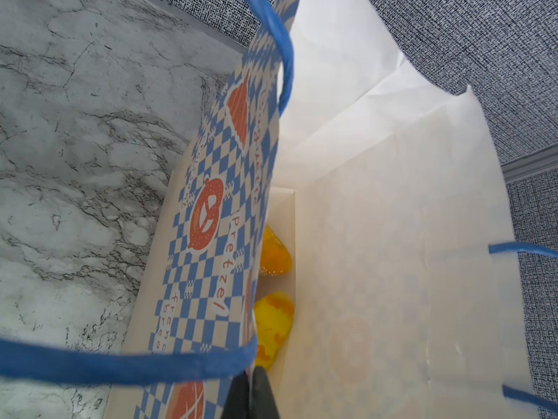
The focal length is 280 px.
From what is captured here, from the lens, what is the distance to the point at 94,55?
0.33 m

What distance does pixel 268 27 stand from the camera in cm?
10.2

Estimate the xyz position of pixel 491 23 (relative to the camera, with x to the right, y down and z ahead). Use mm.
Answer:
(329, -274, 501)

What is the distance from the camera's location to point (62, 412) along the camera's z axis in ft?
0.73

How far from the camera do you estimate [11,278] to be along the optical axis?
0.23 m

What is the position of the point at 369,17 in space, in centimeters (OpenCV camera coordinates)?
(4.7, -9.7, 16.3)

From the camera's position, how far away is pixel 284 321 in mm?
310

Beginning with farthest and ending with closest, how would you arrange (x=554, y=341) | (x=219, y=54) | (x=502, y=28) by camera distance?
(x=554, y=341)
(x=502, y=28)
(x=219, y=54)

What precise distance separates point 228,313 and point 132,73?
363 millimetres

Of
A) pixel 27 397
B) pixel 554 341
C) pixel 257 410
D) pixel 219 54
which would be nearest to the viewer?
pixel 257 410

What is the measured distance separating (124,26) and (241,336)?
0.43 metres

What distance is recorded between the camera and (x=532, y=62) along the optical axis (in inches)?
22.06

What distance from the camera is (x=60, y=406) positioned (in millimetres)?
223

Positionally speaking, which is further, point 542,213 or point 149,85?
point 542,213

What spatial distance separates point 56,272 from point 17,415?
4.59 inches

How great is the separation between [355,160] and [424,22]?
1.143 feet

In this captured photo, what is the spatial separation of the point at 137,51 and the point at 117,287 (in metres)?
0.29

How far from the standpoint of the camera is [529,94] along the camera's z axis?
24.50 inches

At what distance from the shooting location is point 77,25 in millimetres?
325

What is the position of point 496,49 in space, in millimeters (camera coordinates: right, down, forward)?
(363, -253, 539)

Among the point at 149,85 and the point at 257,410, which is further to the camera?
the point at 149,85

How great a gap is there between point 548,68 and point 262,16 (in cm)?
68.9
